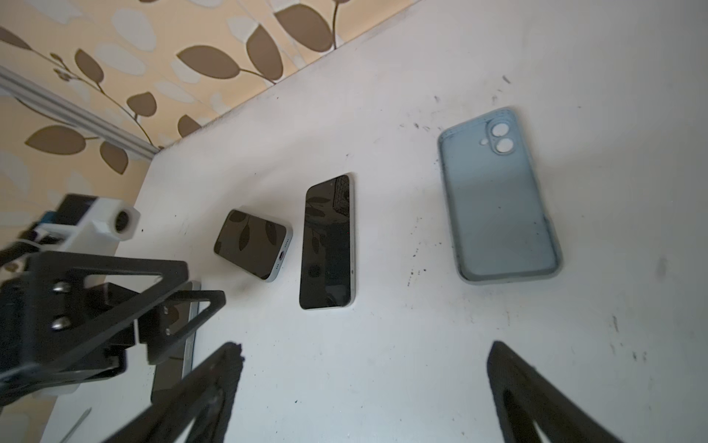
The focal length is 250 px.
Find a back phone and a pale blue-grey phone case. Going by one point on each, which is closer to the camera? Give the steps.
Back phone: pixel (328, 242), depth ~ 29.0 cm
Pale blue-grey phone case: pixel (505, 243), depth ~ 20.6 cm
Depths: 20.6 < 29.0
Answer: pale blue-grey phone case
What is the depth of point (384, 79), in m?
0.351
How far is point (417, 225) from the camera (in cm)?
25.1
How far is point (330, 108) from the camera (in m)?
0.389
